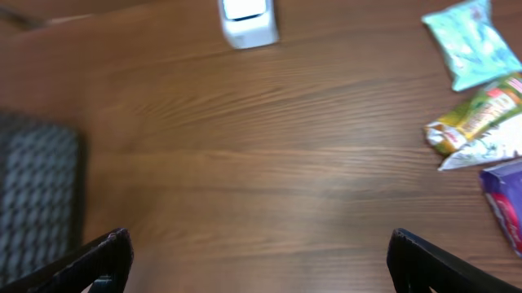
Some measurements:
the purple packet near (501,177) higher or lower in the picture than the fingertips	higher
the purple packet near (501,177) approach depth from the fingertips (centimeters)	22.9
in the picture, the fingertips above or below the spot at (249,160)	below
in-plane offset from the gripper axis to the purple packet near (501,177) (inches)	right 12.6, then down 4.4
